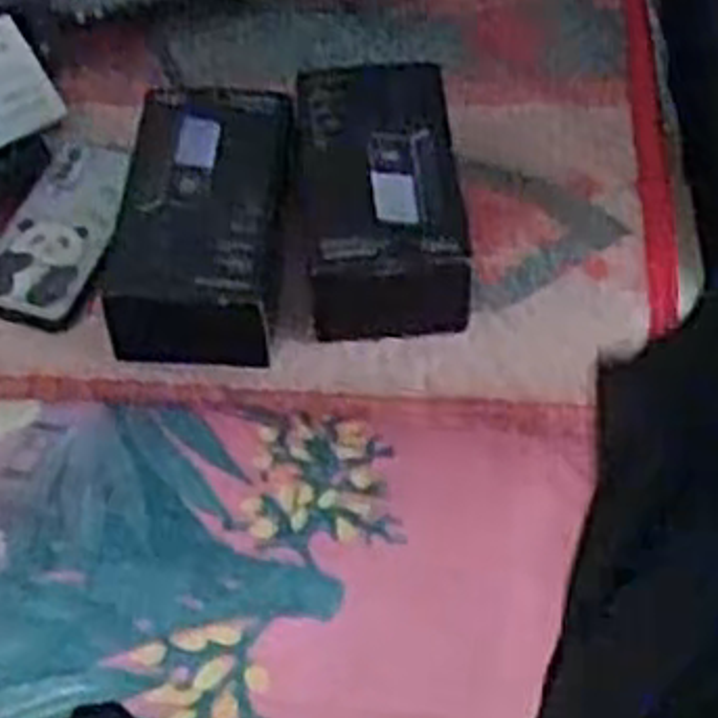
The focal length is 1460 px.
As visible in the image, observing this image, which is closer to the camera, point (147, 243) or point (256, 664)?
point (256, 664)

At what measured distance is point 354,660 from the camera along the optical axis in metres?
0.804

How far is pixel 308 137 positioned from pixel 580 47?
26.4 centimetres

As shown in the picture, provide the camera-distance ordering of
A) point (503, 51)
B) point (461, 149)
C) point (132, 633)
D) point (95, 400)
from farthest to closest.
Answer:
1. point (503, 51)
2. point (461, 149)
3. point (95, 400)
4. point (132, 633)

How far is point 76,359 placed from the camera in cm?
94.2

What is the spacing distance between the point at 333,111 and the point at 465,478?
0.267 m

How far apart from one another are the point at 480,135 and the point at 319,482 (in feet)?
1.016

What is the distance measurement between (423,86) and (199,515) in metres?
0.348

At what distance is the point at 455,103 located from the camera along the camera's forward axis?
1032 mm

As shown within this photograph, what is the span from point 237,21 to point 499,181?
285 millimetres

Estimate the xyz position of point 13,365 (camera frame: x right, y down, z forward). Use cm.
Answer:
(-22.3, 0.4, 94.6)

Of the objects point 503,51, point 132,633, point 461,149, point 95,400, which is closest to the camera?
point 132,633

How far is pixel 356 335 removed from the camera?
935mm

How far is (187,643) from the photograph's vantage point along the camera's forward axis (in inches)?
31.52

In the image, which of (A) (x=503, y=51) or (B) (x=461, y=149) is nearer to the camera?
(B) (x=461, y=149)

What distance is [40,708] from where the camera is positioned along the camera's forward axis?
775mm

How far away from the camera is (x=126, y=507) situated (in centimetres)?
84.2

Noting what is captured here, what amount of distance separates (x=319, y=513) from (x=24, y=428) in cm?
18.5

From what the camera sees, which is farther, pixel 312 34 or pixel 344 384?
pixel 312 34

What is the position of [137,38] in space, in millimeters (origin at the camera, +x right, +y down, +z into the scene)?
(-169, -244, 1105)

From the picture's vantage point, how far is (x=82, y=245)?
97.2 cm

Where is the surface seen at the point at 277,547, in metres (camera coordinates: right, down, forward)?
(-0.046, 0.106, 0.832)

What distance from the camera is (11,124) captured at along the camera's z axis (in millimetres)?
1035
